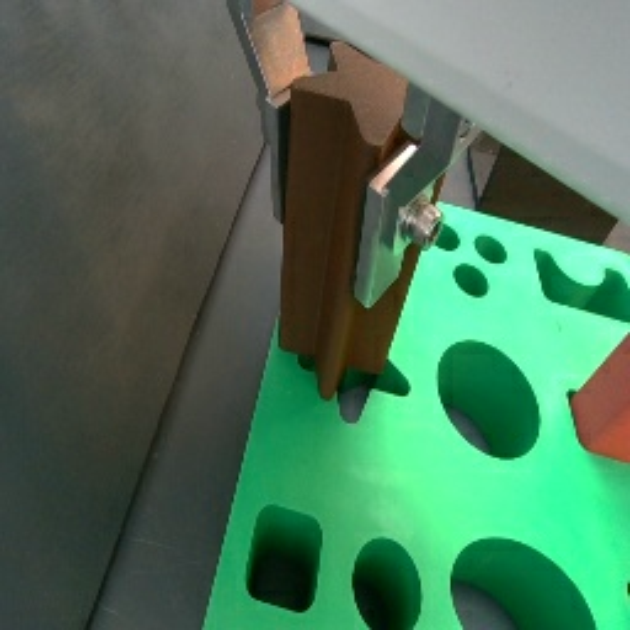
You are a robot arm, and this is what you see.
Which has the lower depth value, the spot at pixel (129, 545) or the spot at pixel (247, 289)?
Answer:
the spot at pixel (129, 545)
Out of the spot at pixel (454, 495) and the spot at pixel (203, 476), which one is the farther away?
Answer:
the spot at pixel (203, 476)
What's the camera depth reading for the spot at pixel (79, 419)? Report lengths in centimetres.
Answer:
18.0 cm
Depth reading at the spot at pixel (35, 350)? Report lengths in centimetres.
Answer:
17.1 cm
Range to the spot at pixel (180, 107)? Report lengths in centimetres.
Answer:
28.3 cm
